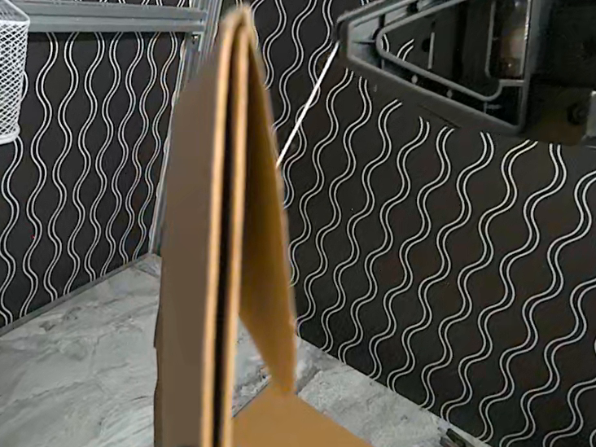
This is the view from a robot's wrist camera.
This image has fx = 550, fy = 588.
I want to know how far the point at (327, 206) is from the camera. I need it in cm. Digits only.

87.1

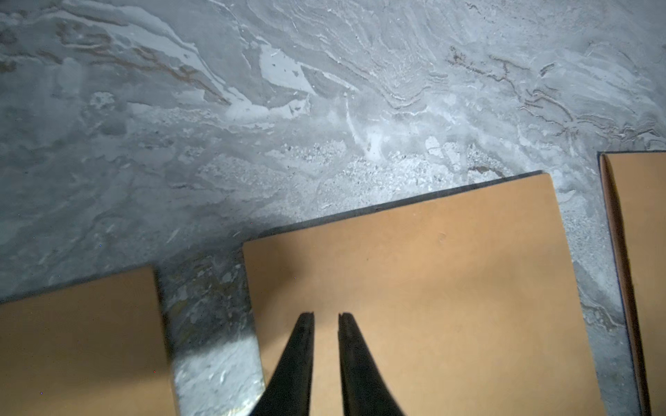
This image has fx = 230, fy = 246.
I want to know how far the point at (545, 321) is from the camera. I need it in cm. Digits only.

17.1

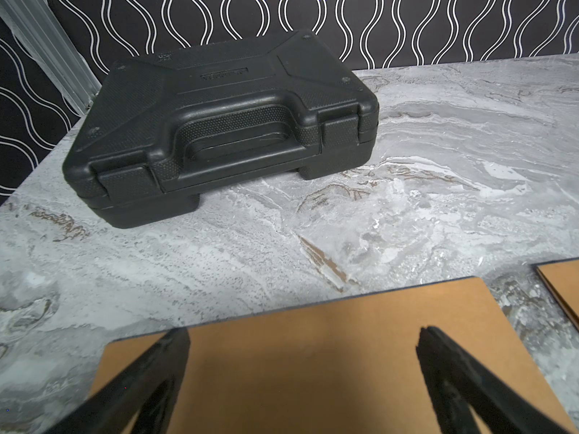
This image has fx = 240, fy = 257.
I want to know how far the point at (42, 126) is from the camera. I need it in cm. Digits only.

33.3

